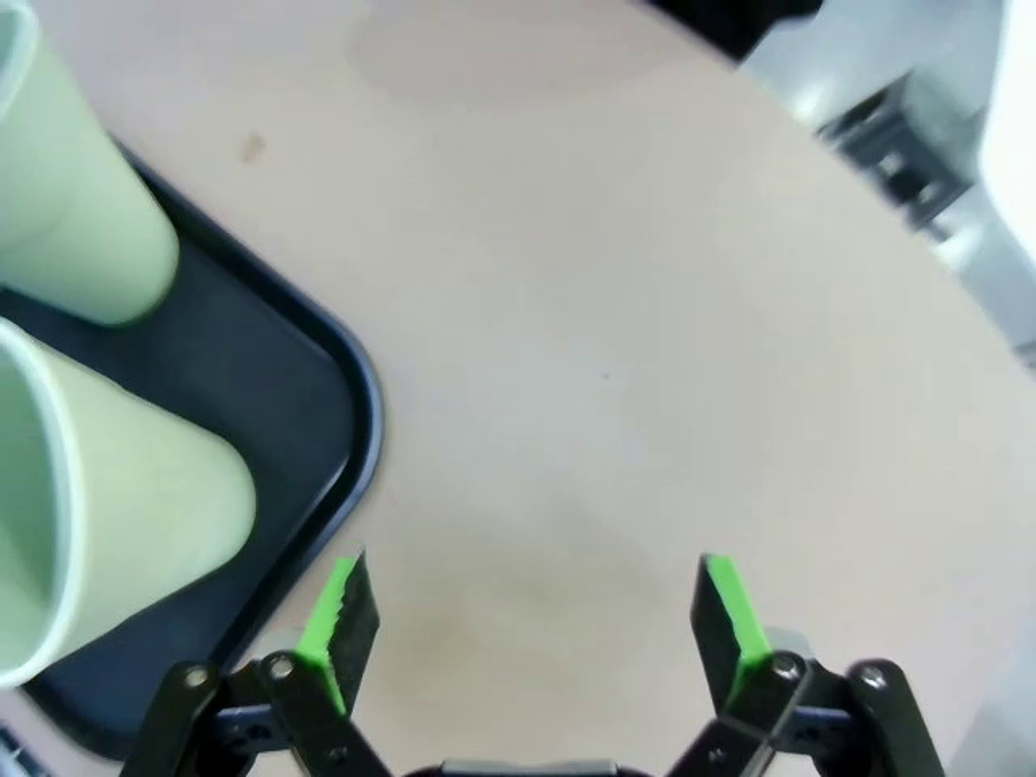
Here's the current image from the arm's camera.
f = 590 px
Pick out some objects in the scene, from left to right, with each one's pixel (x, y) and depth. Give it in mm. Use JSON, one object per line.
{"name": "light green cup", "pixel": [81, 235], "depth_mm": 171}
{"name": "light green cup", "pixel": [112, 502], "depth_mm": 107}
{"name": "black tray", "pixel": [232, 350], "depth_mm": 254}

